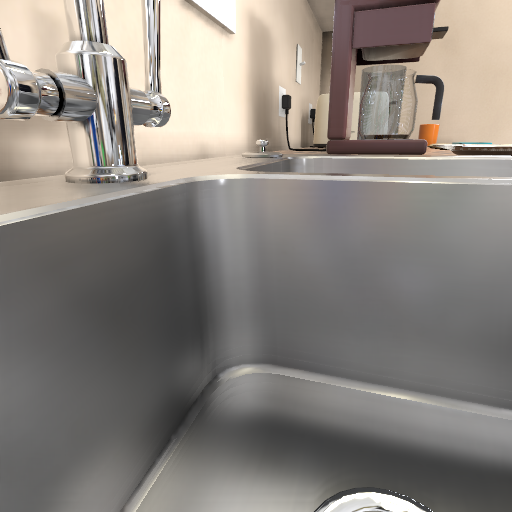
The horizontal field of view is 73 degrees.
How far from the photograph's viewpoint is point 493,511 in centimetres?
19.4

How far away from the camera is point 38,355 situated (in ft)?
0.47

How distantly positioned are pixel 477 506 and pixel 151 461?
194mm

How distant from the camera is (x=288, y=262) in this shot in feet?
0.94

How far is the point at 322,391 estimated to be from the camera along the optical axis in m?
0.29

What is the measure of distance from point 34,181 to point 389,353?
0.29m

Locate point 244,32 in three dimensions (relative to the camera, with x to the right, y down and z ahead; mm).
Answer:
(-24, -465, 720)

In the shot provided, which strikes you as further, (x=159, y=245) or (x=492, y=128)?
(x=492, y=128)

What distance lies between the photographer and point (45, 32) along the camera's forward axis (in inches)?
11.68

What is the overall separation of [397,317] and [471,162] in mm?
370

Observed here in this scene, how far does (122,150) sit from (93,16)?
0.254 feet

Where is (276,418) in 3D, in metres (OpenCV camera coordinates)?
(0.015, 0.122, 0.259)

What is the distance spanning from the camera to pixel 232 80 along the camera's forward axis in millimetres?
684

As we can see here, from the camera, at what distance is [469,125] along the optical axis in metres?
1.57

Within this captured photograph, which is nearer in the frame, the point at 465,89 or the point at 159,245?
the point at 159,245

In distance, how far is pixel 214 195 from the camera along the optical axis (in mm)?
274

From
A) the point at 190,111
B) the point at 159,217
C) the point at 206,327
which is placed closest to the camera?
the point at 159,217

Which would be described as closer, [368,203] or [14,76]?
[14,76]

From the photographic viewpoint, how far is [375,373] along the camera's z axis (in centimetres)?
28.7

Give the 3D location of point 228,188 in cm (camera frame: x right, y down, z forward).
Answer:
(-2.2, -5.4, 27.8)

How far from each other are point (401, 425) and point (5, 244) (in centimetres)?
26.7

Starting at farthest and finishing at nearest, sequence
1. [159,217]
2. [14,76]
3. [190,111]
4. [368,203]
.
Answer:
[190,111] → [368,203] → [159,217] → [14,76]

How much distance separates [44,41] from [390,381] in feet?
1.34
